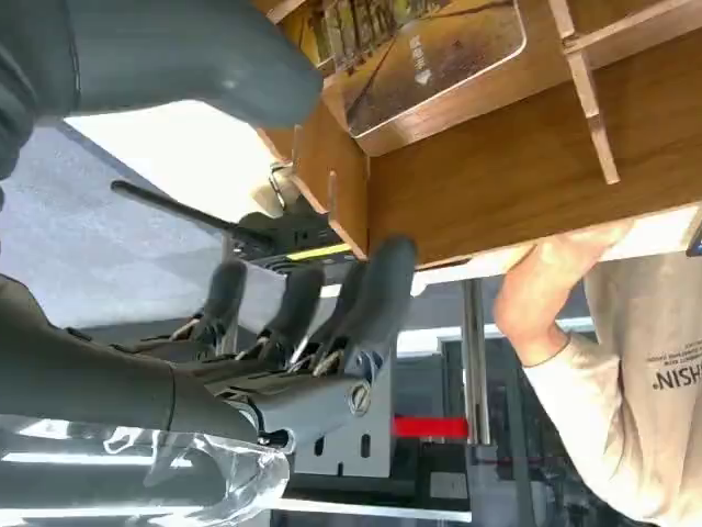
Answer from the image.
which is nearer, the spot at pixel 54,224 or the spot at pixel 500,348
The spot at pixel 54,224.
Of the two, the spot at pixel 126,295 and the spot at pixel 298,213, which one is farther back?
The spot at pixel 126,295.
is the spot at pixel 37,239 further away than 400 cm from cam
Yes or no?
No.
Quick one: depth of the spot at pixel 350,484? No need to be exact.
95 cm.
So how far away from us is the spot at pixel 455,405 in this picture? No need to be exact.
338 cm.
